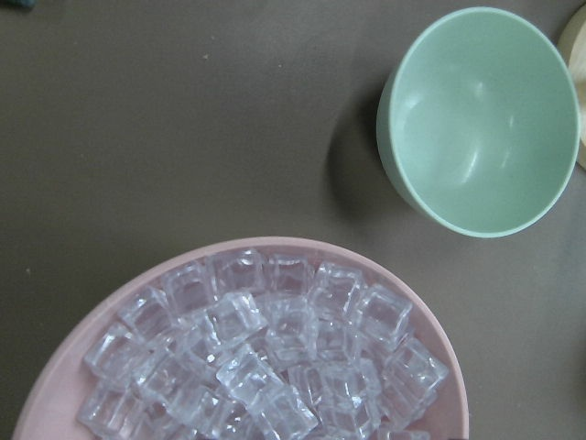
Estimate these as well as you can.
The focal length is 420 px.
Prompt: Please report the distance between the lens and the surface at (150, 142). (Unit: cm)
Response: 25.2 cm

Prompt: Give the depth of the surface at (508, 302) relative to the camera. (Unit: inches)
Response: 12.9 in

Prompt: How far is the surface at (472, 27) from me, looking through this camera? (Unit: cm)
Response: 24.9 cm

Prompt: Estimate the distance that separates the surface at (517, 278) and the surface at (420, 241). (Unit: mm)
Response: 91 mm

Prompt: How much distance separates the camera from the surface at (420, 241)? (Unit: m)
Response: 0.305 m

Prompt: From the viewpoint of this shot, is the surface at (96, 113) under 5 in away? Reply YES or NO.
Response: NO

